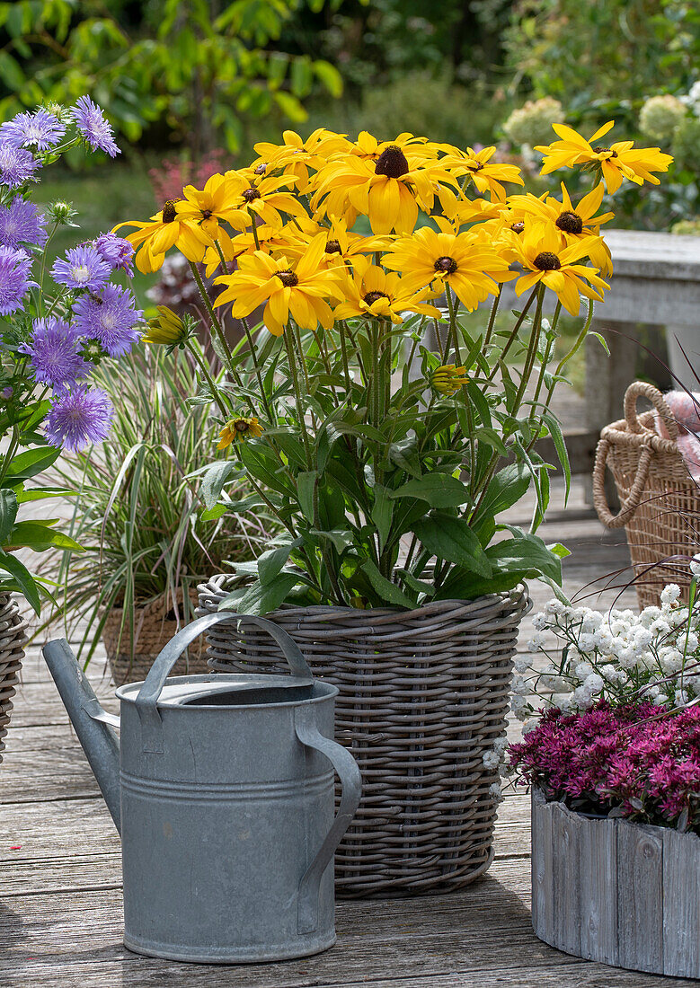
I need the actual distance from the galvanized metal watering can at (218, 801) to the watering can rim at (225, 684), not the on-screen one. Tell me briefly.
Looks like 0.13 m.
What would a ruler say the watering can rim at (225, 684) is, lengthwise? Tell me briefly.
Roughly 0.20 m.
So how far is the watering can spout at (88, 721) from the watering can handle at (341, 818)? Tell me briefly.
Roughly 0.30 m in a straight line.
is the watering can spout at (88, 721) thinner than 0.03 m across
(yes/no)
No
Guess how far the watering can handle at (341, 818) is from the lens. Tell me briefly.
1.64 m.
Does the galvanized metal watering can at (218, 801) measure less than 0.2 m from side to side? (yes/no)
No
